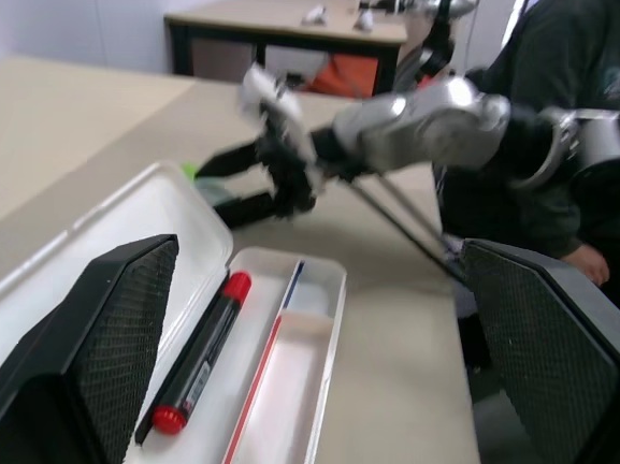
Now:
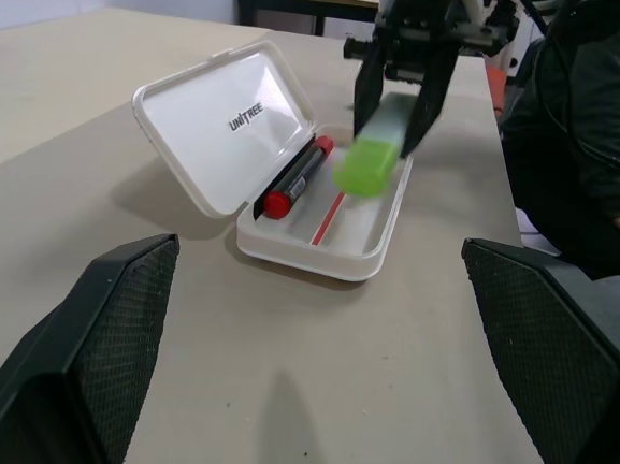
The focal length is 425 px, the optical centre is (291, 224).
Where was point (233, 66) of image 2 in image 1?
[116, 209]
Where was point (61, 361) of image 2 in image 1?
on the gripper
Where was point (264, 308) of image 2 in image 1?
out of view
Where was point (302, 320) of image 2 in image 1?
out of view
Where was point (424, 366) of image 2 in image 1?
out of view
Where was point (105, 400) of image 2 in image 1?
on the gripper
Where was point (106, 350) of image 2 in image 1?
on the gripper
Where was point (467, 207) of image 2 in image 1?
[403, 352]
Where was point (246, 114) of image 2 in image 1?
hidden
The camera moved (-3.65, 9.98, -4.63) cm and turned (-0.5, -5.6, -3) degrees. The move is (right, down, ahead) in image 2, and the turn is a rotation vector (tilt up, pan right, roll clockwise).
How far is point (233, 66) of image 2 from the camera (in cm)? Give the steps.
Same point in image 1: (116, 209)
Lens distortion: small
Corrected for the turn = (116, 209) rotated by (0.5, 5.6, 3) degrees = (164, 198)
Disparity in y = 198 - 66 = 132 px
Pixels from centre = 198 - 224 = -26 px
Depth = (focal length * move down - pixels from centre * move ahead) / disparity = (425 * 9.98 - (-26) * (-4.63)) / 132 = (4241.5 - 120.38) / 132 = 4121.12 / 132 = 31.2 cm
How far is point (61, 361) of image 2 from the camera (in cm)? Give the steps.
Same point in image 1: it moves with the camera, so can't triangulate
Estimated depth ~ 5.6 cm
